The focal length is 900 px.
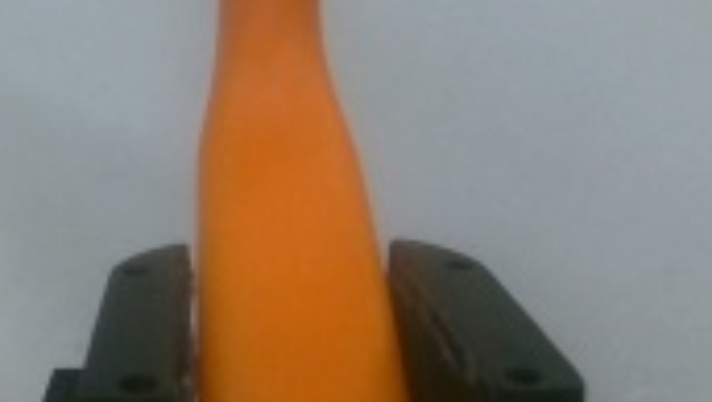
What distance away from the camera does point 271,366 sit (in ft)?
0.289

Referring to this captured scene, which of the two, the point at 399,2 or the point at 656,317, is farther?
the point at 399,2

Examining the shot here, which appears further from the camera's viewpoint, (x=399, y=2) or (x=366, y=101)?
(x=399, y=2)

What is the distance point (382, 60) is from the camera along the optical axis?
0.241m

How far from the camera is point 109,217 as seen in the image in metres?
0.187

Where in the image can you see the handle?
[287,184]

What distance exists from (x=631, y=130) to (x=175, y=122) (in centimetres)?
11.4

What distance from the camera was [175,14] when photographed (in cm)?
23.8

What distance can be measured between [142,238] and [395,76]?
0.279 ft

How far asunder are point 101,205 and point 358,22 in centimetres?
9.5

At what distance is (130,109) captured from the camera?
0.211 meters

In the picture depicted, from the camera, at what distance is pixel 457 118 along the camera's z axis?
0.757 ft

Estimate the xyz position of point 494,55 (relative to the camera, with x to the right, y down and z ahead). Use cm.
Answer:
(3.5, -3.8, 25.1)

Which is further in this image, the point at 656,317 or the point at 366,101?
the point at 366,101

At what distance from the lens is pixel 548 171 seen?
224 millimetres

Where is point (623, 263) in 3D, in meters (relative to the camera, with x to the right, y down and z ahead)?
(0.057, 0.014, 0.209)

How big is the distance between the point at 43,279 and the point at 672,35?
7.46 inches

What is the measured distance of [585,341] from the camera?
0.627ft
